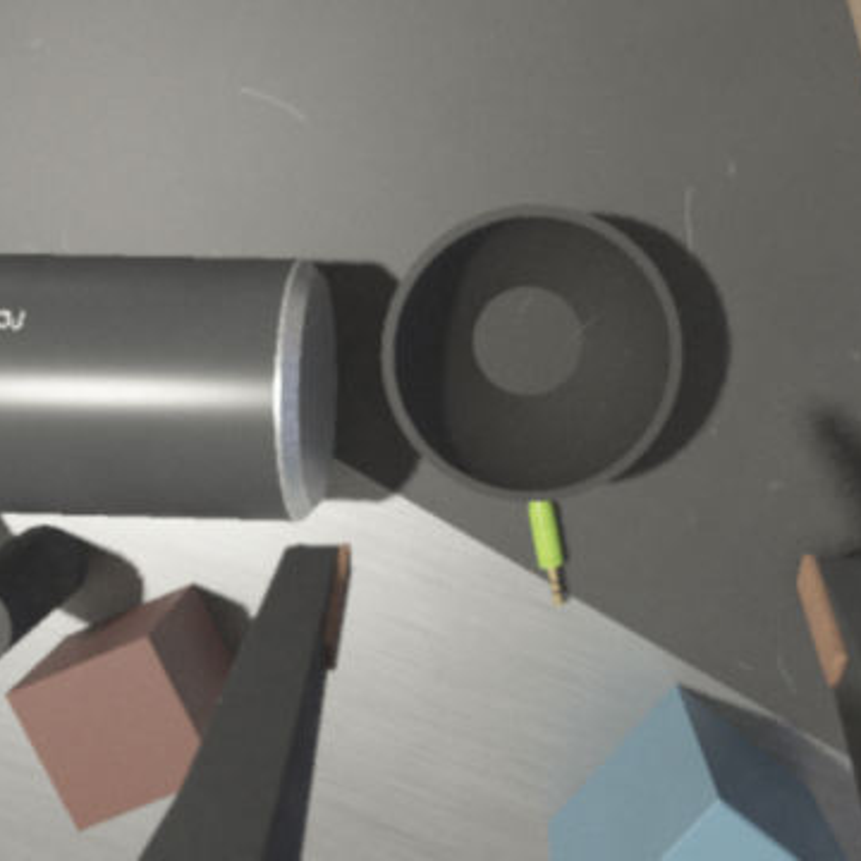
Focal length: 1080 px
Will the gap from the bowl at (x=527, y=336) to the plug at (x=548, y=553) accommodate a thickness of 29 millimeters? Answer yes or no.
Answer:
no
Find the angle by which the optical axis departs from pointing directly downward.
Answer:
11 degrees
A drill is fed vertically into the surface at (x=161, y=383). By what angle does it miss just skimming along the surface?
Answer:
79 degrees
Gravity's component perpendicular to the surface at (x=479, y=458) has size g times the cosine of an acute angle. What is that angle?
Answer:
69 degrees
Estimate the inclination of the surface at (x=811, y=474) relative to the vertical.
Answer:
90 degrees
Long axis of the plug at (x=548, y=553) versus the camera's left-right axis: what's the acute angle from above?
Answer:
78 degrees
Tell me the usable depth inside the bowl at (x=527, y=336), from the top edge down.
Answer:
40 millimeters
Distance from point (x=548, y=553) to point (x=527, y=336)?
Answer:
69 millimeters
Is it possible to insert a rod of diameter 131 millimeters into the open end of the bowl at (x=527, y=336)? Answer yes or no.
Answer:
no
